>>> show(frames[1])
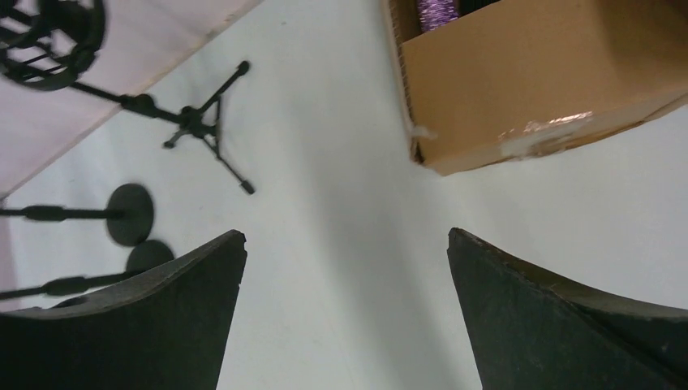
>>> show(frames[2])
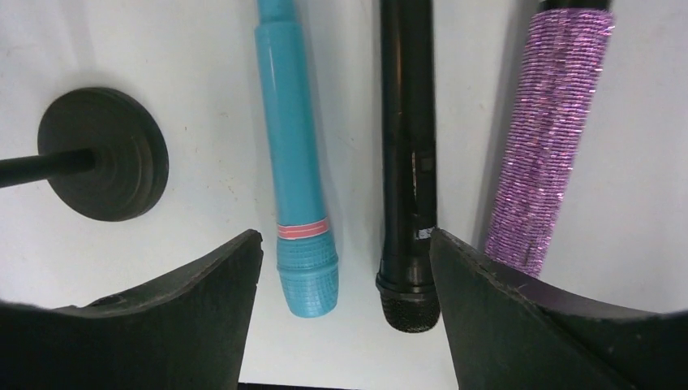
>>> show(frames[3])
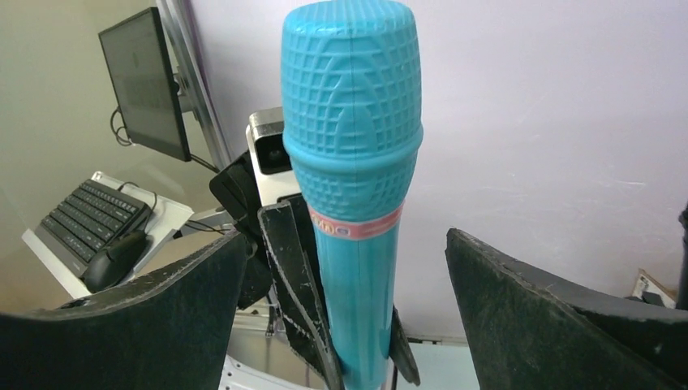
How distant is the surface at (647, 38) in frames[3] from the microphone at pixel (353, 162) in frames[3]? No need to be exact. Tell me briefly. Just about 561 millimeters.
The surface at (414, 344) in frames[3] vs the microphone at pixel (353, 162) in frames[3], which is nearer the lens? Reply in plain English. The microphone at pixel (353, 162) in frames[3], by the look of it.
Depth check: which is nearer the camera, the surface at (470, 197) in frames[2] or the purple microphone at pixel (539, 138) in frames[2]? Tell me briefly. The purple microphone at pixel (539, 138) in frames[2], I think.
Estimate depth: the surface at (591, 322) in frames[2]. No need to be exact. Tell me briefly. 52 millimeters or so.
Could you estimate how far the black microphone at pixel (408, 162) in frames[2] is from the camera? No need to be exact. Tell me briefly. About 219 millimeters from the camera.
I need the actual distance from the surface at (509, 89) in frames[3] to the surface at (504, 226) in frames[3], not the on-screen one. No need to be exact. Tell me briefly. 243 millimeters
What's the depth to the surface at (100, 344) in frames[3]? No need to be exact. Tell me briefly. About 61 millimeters from the camera.
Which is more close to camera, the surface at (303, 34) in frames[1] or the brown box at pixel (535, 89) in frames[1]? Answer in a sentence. Pretty sure it's the brown box at pixel (535, 89) in frames[1].
